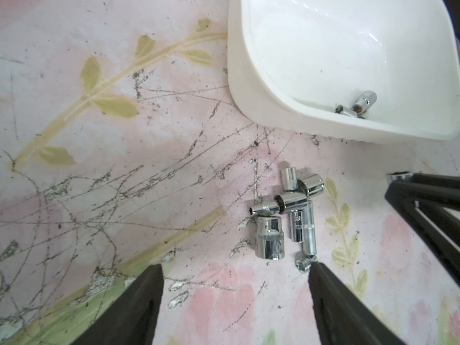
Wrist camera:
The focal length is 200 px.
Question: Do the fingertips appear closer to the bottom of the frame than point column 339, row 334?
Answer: no

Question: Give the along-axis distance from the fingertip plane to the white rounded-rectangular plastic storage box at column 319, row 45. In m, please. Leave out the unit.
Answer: 0.191

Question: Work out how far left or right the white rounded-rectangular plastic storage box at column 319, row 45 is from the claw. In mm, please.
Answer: right: 93

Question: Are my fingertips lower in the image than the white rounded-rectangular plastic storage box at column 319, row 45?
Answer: yes

